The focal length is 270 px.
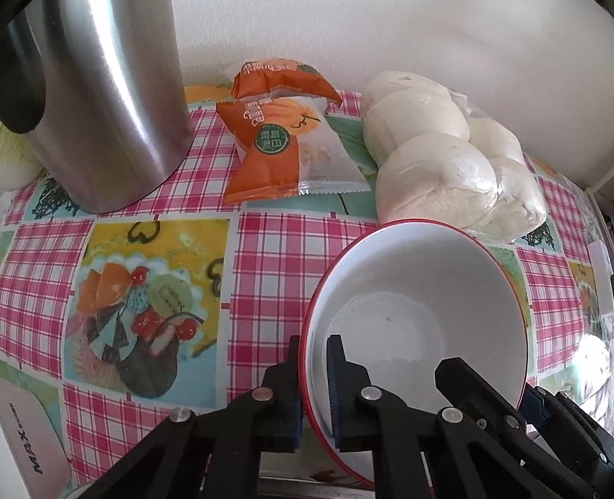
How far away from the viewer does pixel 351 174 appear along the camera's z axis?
0.169 metres

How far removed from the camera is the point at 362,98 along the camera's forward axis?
19.4 cm

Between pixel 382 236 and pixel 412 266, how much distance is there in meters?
0.037

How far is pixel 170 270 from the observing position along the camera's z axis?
0.148m

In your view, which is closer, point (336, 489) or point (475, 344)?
point (336, 489)

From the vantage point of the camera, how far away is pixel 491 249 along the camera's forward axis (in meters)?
0.189

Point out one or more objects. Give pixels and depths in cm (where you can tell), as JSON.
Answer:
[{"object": "jug", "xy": [98, 87]}, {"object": "snack packets", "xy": [284, 139], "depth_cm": 14.8}, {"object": "bagged buns", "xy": [443, 169], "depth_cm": 12.3}, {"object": "red-rimmed bowl", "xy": [417, 307], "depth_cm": 14.9}, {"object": "tablecloth", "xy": [279, 255], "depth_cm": 16.0}]

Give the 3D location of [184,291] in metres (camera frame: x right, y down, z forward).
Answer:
(-0.073, 0.024, 0.144)

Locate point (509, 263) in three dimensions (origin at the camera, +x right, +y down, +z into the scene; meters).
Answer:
(0.181, 0.007, 0.187)

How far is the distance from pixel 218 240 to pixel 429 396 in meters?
0.164

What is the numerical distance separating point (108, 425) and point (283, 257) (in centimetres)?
15.9

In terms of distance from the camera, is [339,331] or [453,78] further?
[453,78]

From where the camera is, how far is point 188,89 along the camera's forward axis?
0.237 metres

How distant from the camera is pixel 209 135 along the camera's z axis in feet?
0.668

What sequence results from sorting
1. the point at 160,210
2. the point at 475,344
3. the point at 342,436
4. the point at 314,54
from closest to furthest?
the point at 342,436 → the point at 475,344 → the point at 160,210 → the point at 314,54

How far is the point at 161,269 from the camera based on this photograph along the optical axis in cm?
14.7

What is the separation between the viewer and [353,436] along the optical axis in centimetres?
5.9

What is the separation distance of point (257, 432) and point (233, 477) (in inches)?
0.79
